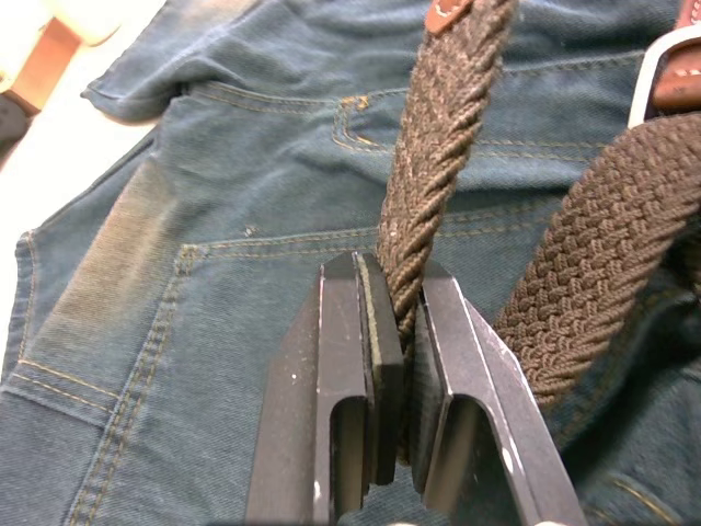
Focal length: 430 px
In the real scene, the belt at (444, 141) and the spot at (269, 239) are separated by 14.3 cm, point to point.
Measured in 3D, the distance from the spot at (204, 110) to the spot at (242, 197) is 7.8 cm.
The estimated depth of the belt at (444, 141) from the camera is 7.4 cm.
